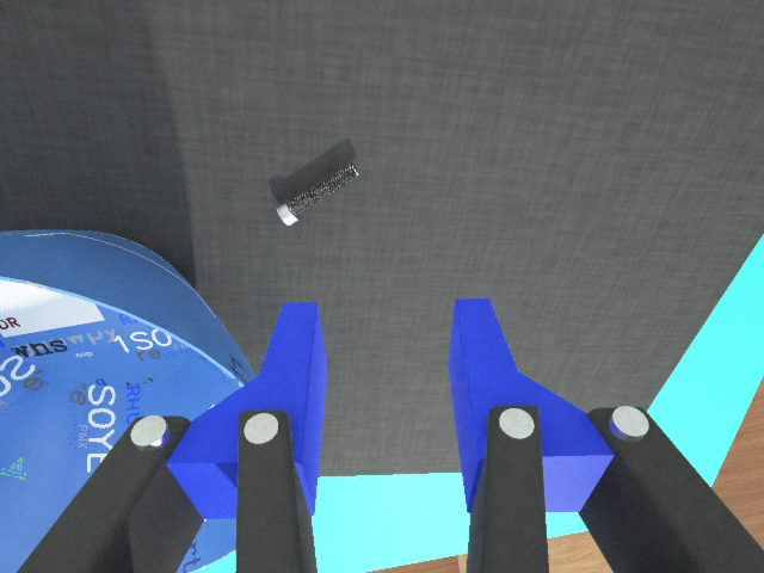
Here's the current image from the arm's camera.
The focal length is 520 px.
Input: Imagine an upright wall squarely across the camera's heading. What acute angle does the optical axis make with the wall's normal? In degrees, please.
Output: 52
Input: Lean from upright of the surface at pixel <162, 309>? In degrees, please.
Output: 17
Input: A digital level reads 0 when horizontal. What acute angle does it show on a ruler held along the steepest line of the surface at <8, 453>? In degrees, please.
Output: 61
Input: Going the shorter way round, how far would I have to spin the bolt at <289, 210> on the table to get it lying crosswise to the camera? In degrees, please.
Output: 32
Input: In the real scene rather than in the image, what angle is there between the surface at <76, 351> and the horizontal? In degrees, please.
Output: 0
